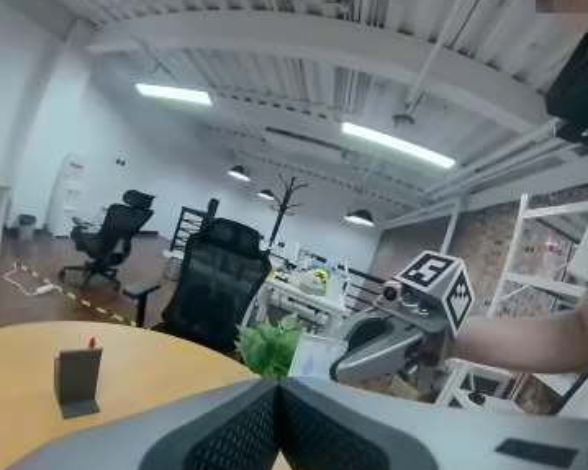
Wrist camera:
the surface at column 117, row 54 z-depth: 2.79 meters.
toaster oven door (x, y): Not found.
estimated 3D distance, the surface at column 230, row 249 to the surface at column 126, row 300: 1.64 meters.
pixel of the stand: column 77, row 380
